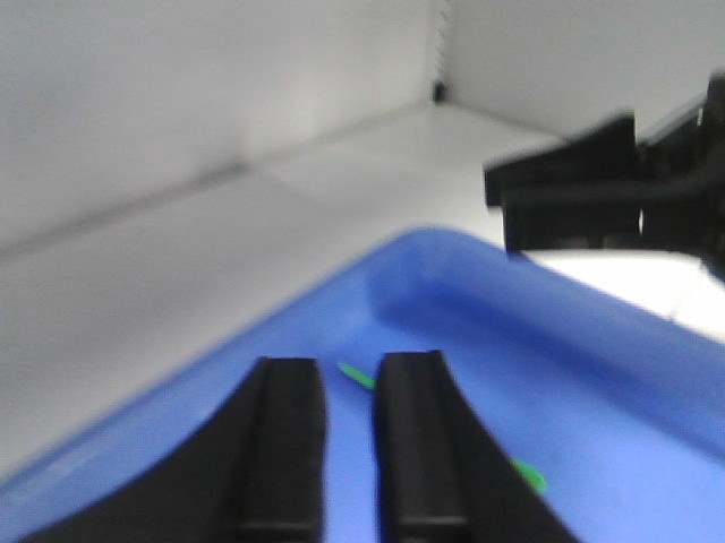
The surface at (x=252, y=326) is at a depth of 30 cm.
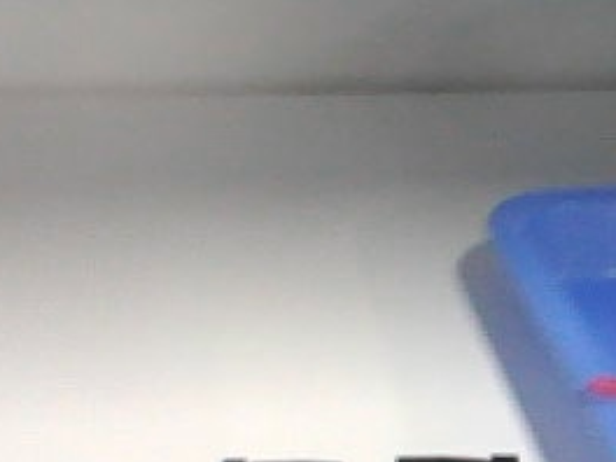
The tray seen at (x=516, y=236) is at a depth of 41 cm.
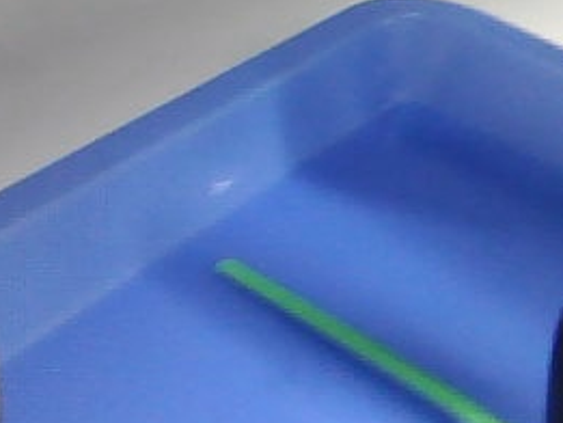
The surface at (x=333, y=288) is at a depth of 30 cm.
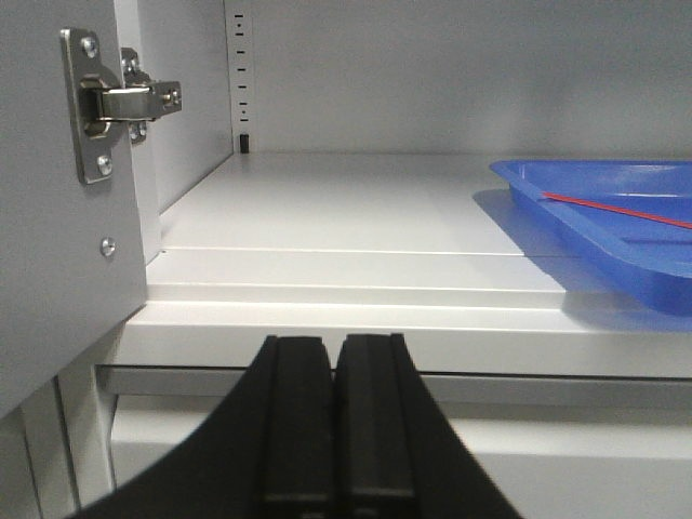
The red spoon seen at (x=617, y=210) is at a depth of 40 cm.
